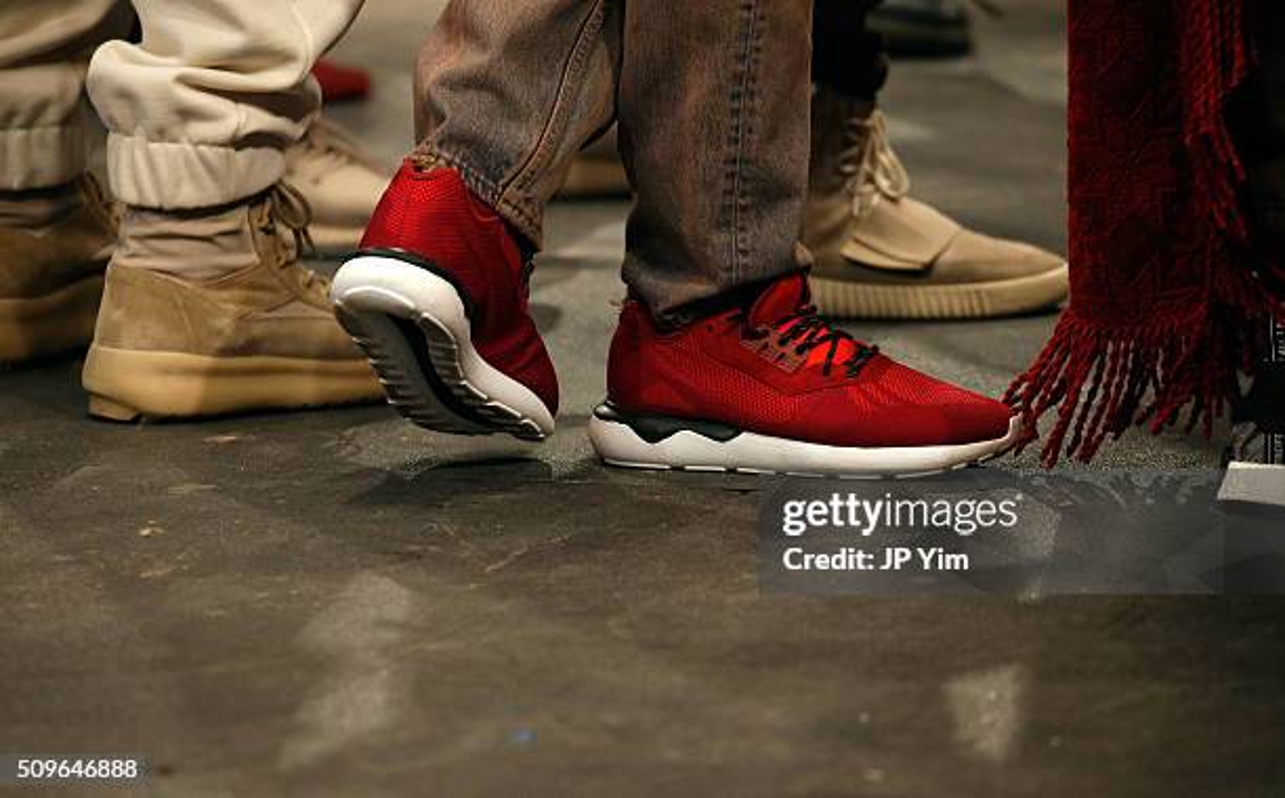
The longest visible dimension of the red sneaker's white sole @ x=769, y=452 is 0.9 ft.
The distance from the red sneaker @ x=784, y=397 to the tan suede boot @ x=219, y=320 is 1.5 ft.
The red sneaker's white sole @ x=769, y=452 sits 7.2 ft from the camera.
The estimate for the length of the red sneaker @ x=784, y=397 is 0.9 ft.
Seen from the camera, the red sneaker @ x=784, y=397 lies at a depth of 7.2 ft.
